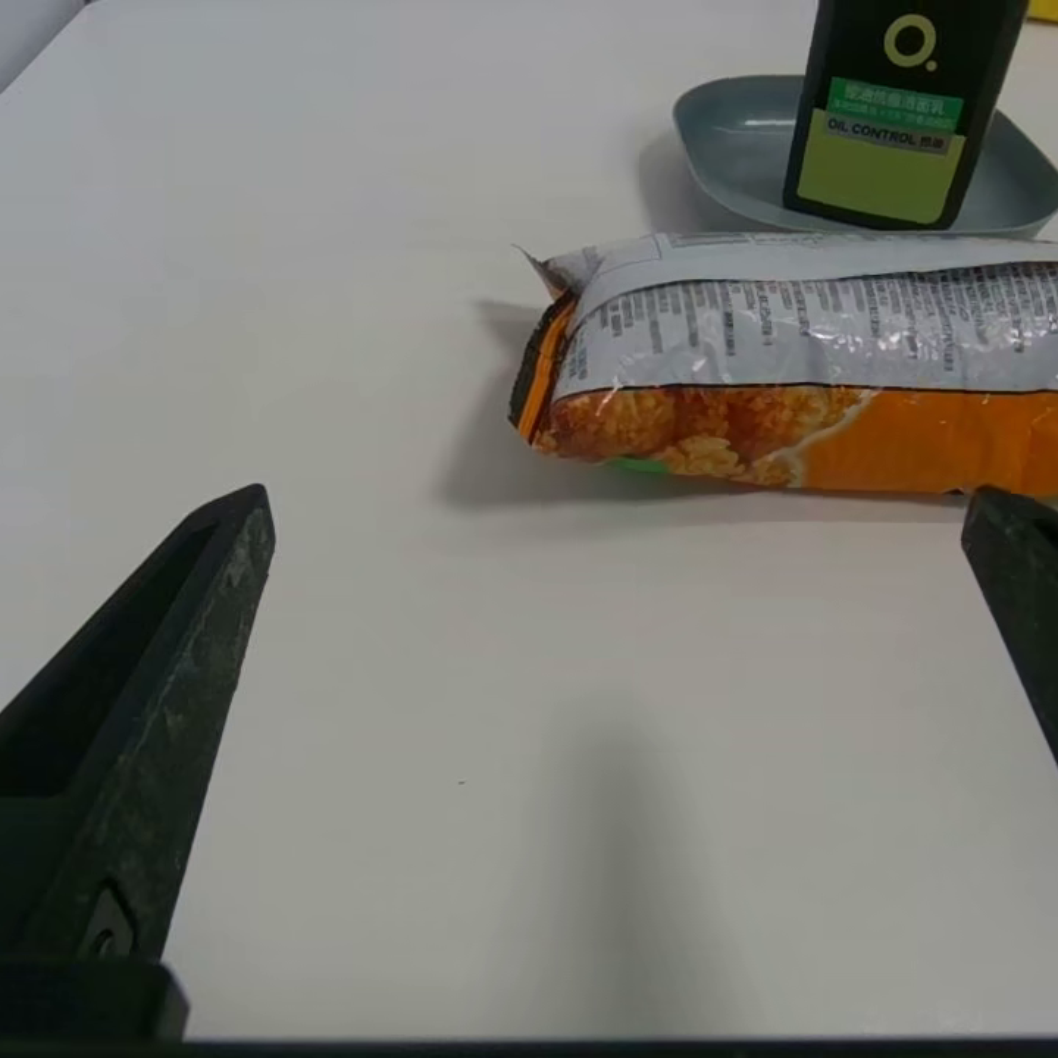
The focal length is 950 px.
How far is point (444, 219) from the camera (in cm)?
36.2
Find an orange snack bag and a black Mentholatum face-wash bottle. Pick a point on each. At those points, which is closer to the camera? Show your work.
Orange snack bag: at (792, 362), depth ≈ 22.5 cm
Black Mentholatum face-wash bottle: at (910, 56), depth ≈ 30.2 cm
Depths: 22.5 < 30.2
Closer to the camera: orange snack bag
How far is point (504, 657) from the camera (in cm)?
21.8
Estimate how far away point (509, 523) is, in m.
0.248
